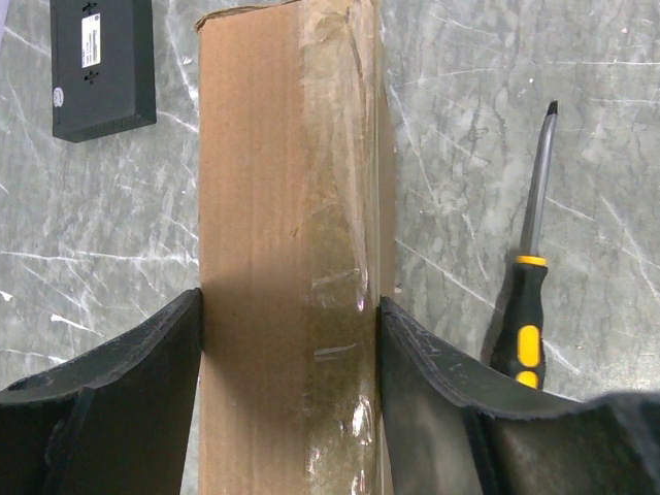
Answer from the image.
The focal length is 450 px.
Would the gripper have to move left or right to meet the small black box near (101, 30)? Left.
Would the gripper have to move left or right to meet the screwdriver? Right.
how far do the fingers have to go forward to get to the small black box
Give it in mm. 315 millimetres.
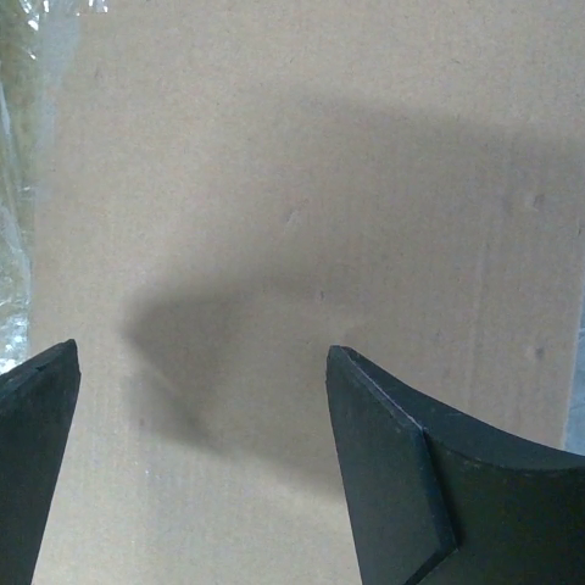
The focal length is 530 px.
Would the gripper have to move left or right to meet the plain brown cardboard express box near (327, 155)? Right.
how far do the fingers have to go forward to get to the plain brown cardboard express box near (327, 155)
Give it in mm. 44 millimetres.
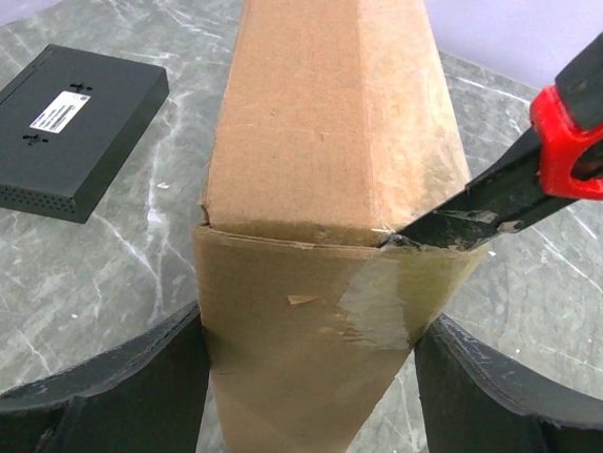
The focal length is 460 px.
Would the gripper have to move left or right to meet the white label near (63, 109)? Left.
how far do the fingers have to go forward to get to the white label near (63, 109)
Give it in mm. 211 millimetres.
